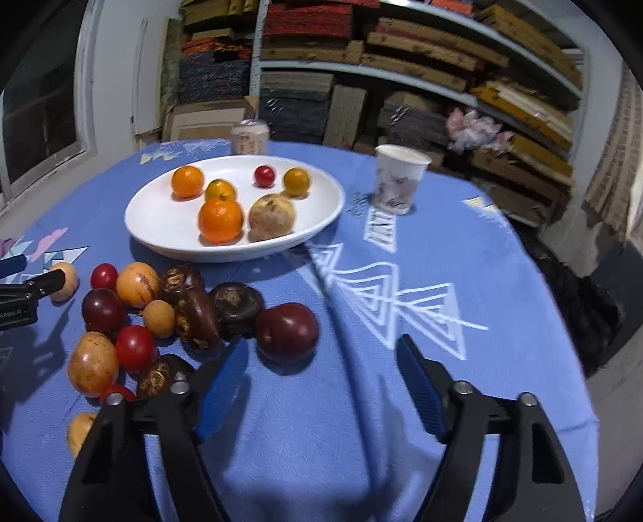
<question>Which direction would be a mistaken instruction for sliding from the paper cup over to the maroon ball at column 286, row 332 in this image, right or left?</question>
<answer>right</answer>
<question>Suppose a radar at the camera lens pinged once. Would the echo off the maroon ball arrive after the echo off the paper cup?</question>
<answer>no</answer>
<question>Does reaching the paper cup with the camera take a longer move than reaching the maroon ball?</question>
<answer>yes</answer>
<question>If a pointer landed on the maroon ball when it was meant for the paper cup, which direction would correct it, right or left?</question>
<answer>right</answer>
